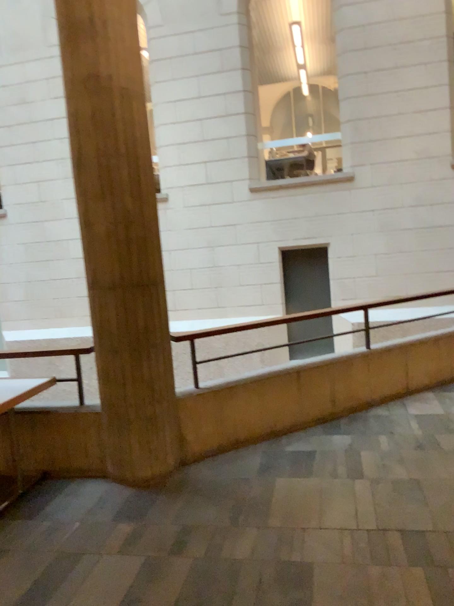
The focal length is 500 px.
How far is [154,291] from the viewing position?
3488mm

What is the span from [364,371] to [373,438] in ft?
2.90

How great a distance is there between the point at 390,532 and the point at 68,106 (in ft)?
10.5

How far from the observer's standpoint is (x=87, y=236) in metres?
3.37

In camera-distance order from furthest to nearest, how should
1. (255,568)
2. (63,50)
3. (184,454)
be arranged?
1. (184,454)
2. (63,50)
3. (255,568)

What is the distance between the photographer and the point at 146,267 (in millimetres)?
3453

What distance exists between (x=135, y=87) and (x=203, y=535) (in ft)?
9.15

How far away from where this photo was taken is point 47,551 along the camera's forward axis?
2.73m

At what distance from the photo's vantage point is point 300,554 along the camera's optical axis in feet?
8.28

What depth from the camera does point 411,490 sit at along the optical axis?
3.06 m

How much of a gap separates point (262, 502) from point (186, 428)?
0.93 m

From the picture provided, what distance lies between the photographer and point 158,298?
11.5ft

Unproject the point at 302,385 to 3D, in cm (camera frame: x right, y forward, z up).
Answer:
(65, 434, -73)

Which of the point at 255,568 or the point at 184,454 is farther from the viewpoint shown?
the point at 184,454

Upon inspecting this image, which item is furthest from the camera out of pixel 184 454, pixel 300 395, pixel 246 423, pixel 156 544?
pixel 300 395

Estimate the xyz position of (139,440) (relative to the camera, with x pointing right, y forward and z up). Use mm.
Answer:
(-613, 3471, -964)

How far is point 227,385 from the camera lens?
3.95 meters

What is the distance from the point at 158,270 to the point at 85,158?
2.88 ft

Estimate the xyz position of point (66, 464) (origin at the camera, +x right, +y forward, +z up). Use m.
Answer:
(-1.21, 3.74, -1.22)

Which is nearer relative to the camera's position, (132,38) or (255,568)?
(255,568)

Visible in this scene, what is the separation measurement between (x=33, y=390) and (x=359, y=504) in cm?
241

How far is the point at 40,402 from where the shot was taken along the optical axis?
12.6 ft

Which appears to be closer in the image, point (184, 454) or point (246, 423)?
point (184, 454)
